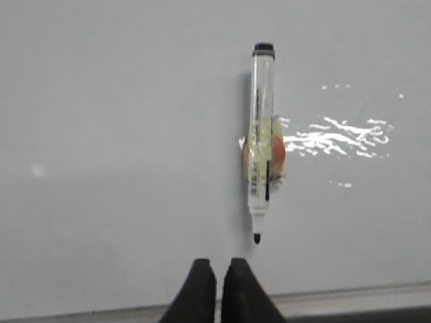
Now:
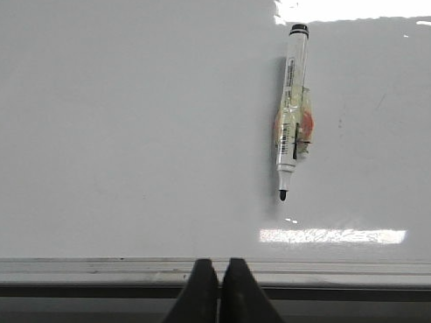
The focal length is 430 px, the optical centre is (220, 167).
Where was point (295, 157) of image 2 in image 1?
[267, 198]
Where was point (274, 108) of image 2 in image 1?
[240, 135]
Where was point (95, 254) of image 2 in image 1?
[65, 309]
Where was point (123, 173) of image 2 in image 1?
[83, 222]
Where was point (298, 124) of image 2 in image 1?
[269, 162]
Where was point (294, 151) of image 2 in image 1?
[266, 192]
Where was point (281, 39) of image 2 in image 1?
[244, 52]
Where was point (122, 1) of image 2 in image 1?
[52, 12]
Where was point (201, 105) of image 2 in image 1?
[160, 137]
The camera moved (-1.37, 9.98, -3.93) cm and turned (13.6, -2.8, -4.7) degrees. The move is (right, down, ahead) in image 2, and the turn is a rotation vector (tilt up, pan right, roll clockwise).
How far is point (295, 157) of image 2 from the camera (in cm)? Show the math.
In image 1: (267, 198)
Lens distortion: small
Corrected for the turn = (267, 198) rotated by (-13.6, 2.8, 4.7) degrees = (284, 310)
Disparity in y = 310 − 157 = 153 px
Pixels from centre = 310 − 167 = 143 px
Depth = (focal length × move down − pixels from centre × move ahead) / disparity = (430 × 9.98 − 143 × (-3.93)) / 153 = (4291.4 − (-561.99)) / 153 = 4853.39 / 153 = 31.7 cm
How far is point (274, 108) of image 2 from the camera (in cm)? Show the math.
In image 1: (240, 135)
Lens distortion: small
Corrected for the turn = (240, 135) rotated by (-13.6, 2.8, 4.7) degrees = (260, 240)
Disparity in y = 240 − 108 = 132 px
Pixels from centre = 240 − 167 = 73 px
Depth = (focal length × move down − pixels from centre × move ahead) / disparity = (430 × 9.98 − 73 × (-3.93)) / 132 = (4291.4 − (-286.89)) / 132 = 4578.29 / 132 = 34.7 cm
